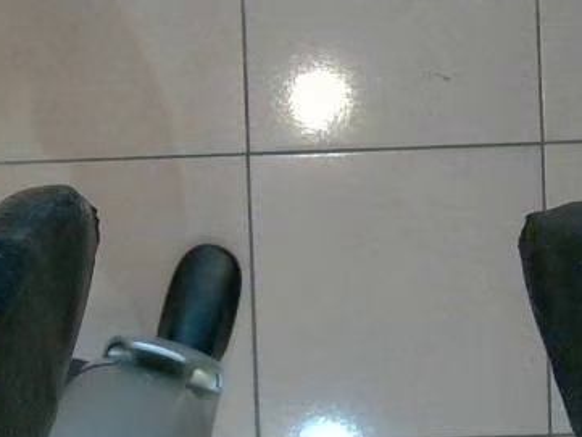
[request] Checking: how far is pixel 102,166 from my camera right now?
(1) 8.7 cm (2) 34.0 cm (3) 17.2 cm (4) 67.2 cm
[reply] 4
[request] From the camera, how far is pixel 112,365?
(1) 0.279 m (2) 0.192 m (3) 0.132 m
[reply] 1
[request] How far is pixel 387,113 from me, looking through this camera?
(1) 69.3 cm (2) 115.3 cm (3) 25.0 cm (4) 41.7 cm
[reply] 1
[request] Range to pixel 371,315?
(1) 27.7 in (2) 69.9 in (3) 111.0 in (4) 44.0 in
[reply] 1
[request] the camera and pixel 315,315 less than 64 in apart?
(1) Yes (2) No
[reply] 1
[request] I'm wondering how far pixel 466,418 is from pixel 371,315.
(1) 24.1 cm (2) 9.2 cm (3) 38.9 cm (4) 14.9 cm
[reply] 4
